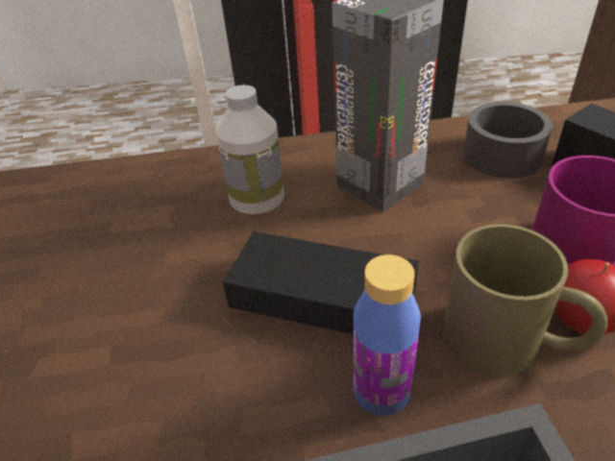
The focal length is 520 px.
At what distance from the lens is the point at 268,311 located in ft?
1.526

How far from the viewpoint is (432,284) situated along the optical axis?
1.597ft

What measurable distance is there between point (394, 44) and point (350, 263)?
193mm

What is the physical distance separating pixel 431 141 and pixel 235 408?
423mm

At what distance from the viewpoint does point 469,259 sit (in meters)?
0.422

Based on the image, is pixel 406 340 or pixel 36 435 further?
pixel 36 435

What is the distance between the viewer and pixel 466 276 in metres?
0.369

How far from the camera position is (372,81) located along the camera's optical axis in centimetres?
48.2

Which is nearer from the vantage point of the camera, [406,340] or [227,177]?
[406,340]

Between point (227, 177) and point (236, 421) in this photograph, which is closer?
point (236, 421)

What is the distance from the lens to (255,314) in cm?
47.3

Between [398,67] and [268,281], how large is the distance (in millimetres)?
223

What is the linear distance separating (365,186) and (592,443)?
31.6cm

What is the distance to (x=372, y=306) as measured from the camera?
12.85 inches

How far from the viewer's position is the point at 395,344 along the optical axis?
0.333 metres

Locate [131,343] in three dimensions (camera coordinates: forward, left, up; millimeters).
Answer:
(458, 153, -98)

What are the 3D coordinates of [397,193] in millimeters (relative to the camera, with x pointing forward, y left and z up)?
(570, -98, 41)

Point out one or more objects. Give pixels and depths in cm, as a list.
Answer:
- box [300, 280]: 45.3 cm
- bottle [250, 153]: 52.7 cm
- mug [507, 321]: 36.7 cm
